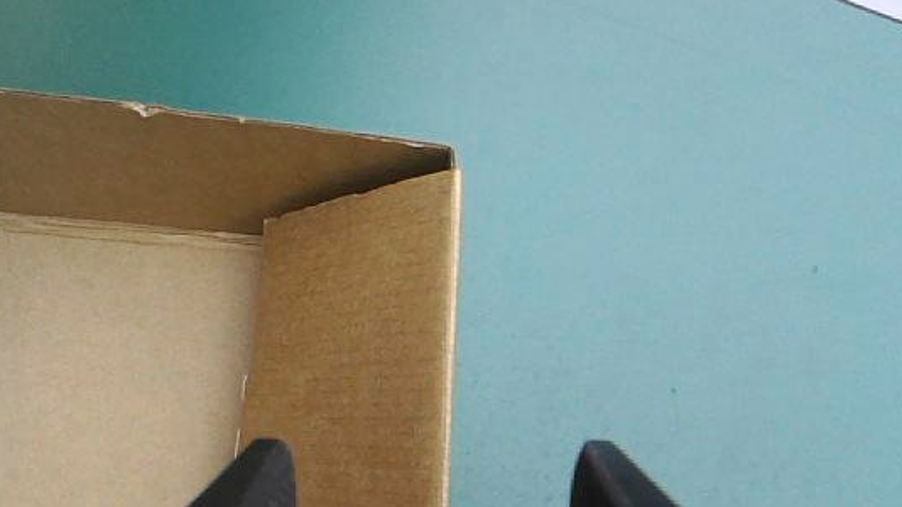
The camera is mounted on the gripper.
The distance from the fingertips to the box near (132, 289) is 254 millimetres.
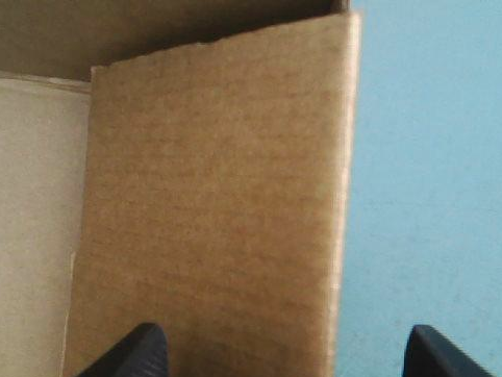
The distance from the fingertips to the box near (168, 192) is 53 millimetres.
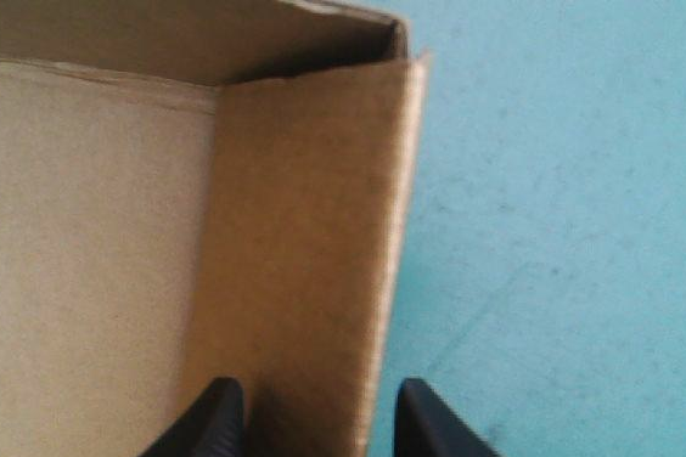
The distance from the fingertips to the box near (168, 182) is 95 millimetres.
